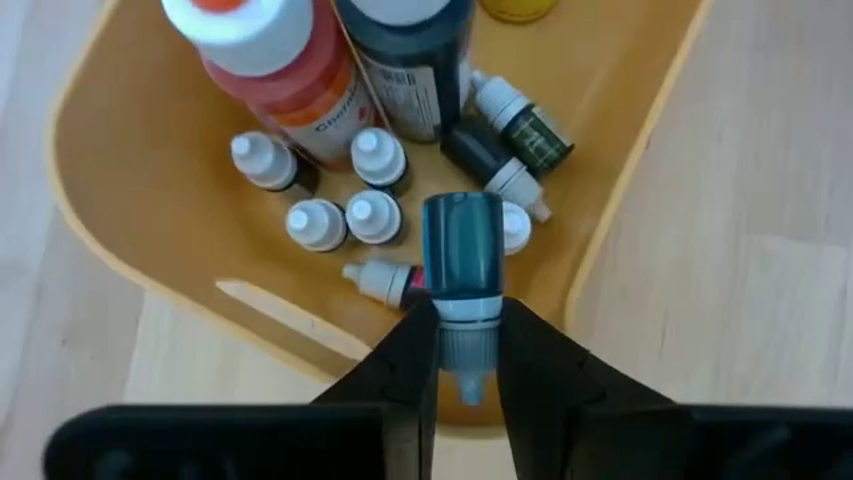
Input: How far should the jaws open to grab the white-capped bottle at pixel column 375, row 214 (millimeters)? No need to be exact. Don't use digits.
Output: nineteen millimetres
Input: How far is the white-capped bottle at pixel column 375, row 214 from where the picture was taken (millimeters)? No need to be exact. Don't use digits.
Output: one hundred thirty-nine millimetres
